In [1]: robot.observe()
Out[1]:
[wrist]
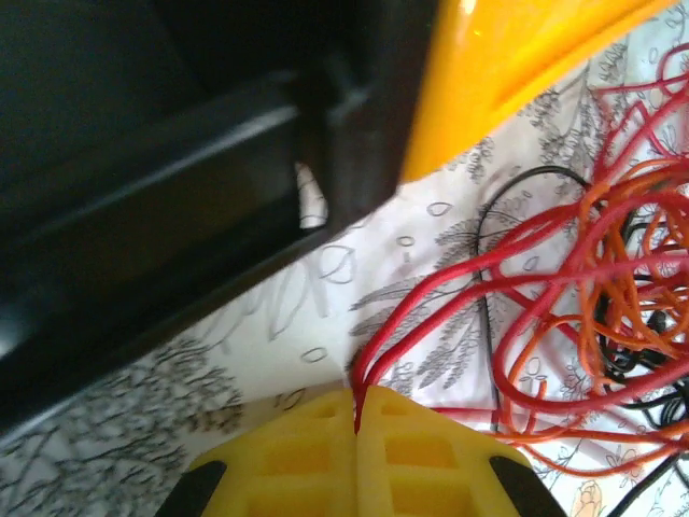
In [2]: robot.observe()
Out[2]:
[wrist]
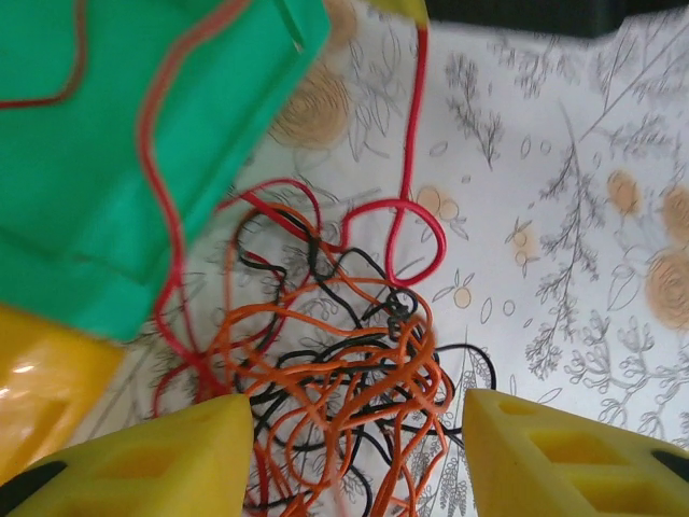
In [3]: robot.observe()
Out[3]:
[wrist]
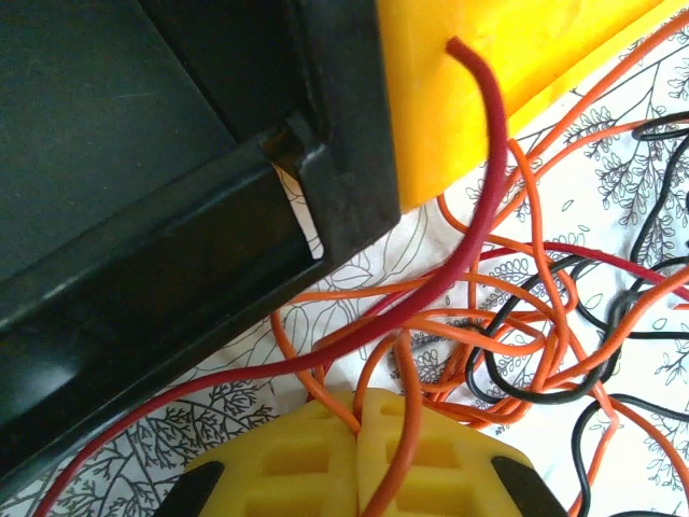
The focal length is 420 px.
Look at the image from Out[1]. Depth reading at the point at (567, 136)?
12.8 centimeters
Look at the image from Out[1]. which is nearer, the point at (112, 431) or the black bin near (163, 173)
the black bin near (163, 173)
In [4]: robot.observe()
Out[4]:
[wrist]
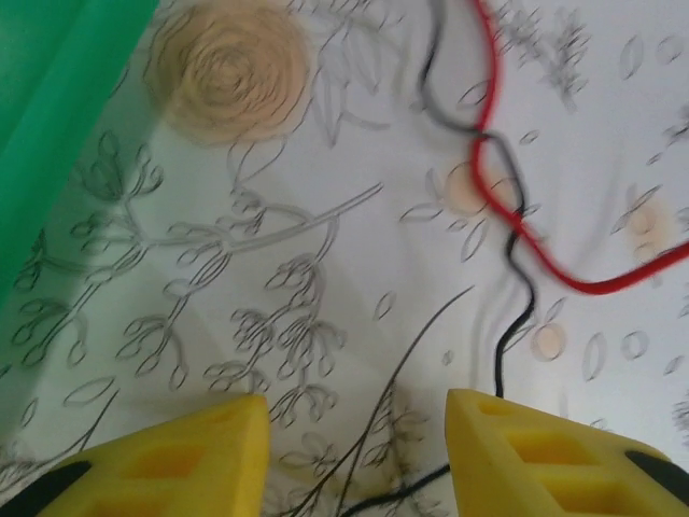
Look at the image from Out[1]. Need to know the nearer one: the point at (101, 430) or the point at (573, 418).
the point at (101, 430)
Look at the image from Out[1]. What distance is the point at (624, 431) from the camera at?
14.5 centimeters
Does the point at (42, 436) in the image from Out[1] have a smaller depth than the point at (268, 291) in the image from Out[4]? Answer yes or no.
yes
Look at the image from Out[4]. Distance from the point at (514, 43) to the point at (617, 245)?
5.8 centimeters
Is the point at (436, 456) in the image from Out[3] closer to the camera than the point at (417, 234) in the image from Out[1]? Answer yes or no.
yes
